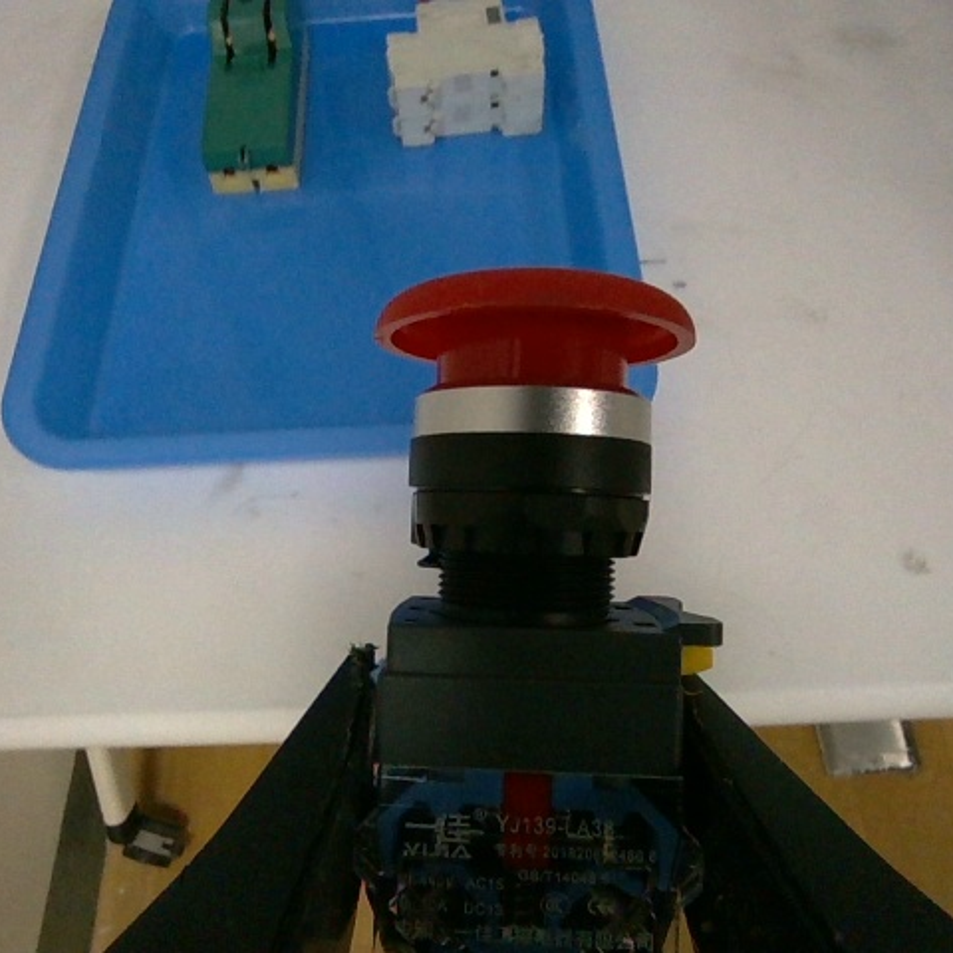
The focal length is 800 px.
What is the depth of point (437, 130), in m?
0.407
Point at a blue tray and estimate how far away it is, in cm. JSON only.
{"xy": [195, 338], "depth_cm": 36.8}
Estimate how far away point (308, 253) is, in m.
0.386
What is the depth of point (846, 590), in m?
0.300
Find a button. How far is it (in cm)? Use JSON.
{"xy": [533, 427], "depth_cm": 8.0}
